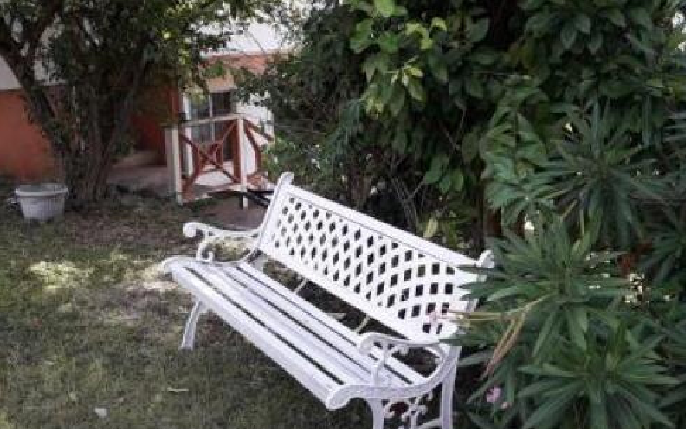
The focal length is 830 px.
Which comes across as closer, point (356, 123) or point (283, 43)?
point (356, 123)

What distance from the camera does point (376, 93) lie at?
325 centimetres

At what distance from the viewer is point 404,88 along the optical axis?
322 cm

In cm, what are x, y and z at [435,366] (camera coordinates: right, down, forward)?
(41, 67, 361)

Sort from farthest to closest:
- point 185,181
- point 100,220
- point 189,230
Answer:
1. point 185,181
2. point 100,220
3. point 189,230

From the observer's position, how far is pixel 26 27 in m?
7.35

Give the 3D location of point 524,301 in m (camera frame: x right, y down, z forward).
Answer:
(0.50, 0.24, 2.26)

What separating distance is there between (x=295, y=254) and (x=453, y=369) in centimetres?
143

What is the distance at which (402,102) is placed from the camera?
3.19 metres

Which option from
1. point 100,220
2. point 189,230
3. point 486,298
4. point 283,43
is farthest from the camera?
point 100,220

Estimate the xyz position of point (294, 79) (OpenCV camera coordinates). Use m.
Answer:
(-0.28, -0.77, 4.74)

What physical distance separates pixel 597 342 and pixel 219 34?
21.0 ft

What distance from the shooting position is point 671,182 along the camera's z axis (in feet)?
8.30

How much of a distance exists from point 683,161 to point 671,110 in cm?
29

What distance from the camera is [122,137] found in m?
7.97

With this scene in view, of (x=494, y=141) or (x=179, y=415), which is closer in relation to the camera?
(x=494, y=141)

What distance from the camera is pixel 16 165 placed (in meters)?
9.26

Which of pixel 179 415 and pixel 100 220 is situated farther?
pixel 100 220

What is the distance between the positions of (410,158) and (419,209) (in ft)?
0.93

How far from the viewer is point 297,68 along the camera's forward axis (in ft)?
15.2

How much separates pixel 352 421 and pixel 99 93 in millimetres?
5076

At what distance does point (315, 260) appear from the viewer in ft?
13.8

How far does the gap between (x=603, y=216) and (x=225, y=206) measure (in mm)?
6991
